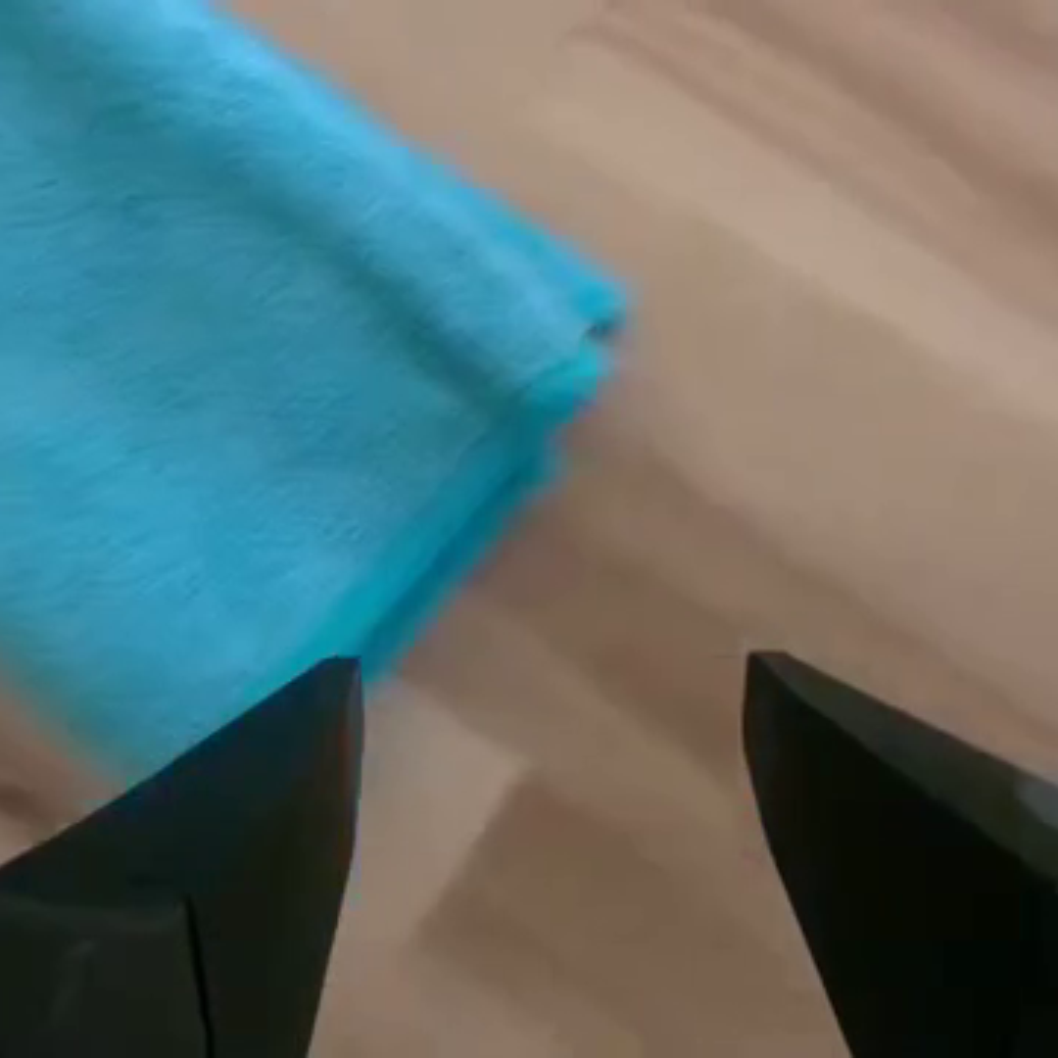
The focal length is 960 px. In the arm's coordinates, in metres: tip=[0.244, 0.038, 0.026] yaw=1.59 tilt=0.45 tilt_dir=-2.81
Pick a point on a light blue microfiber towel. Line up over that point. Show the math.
Light blue microfiber towel: at (133, 339)
Spot straight below the gripper: (577, 666)
Gap right in the image ~ -0.070 m
Gap up in the image ~ 0.051 m
Image right, in the arm's axes = (cos(yaw), sin(yaw)) = (cos(1.59), sin(1.59)) = (-0.019, 1.000)
Image up, in the arm's axes = (-sin(yaw), cos(yaw)) = (-1.000, -0.019)
Move = gap right * image right + gap up * image up = -0.070 * (-0.019, 1.000) + 0.051 * (-1.000, -0.019) = (-0.050, -0.071) m
New position = tip + move = (0.244, 0.038) + (-0.050, -0.071) = (0.194, -0.033) m
Length of the move = sqrt((-0.050)**2 + (-0.071)**2) = 0.087 m
Already lined up (within 0.02 m)? 0.087 >= 0.02, so no
